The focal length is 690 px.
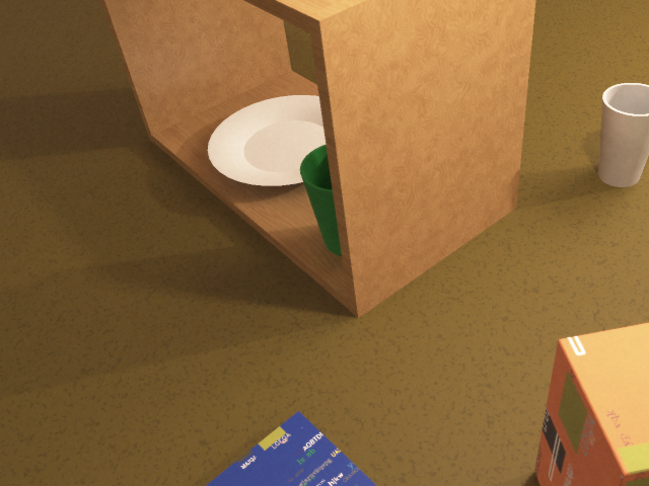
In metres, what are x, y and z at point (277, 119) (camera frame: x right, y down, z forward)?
(-0.062, -0.162, 0.905)

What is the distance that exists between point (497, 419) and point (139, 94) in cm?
59.7

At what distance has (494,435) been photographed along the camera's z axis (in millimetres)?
553

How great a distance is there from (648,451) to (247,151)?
61.6cm

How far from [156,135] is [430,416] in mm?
549

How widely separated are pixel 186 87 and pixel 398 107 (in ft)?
1.482

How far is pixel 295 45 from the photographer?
1097 millimetres

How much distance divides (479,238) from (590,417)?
0.357 metres

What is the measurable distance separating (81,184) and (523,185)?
544 mm

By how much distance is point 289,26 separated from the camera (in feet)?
3.764

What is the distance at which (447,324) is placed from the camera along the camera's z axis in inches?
25.36

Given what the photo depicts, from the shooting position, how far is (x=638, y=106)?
737mm

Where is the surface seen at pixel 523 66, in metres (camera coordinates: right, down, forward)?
(0.185, -0.165, 0.629)

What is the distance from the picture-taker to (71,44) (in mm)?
1188

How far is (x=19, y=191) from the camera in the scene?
0.885 meters

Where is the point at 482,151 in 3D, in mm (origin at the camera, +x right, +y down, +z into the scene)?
(152, -89, 655)

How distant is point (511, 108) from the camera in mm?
651

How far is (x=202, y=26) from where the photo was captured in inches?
34.99
